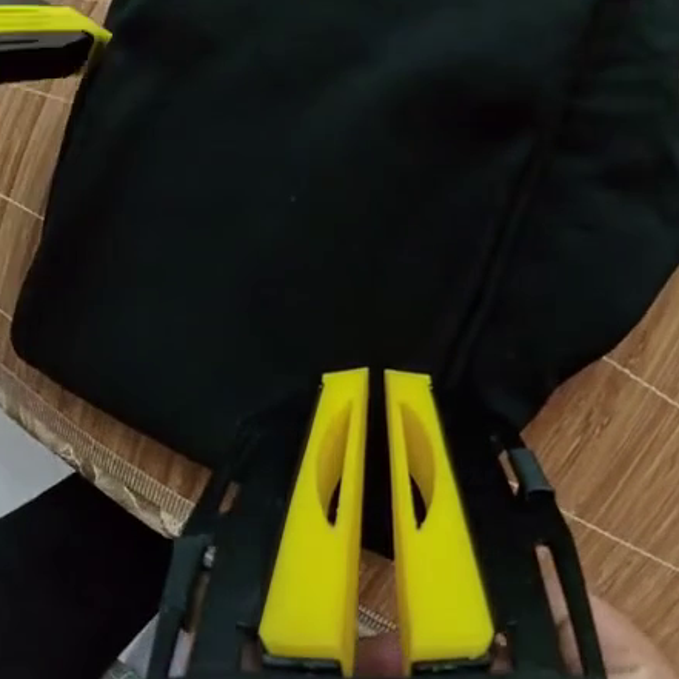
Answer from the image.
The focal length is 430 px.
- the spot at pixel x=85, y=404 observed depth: 0.196 m
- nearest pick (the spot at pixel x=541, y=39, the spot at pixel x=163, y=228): the spot at pixel x=541, y=39
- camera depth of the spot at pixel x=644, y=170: 0.110 m
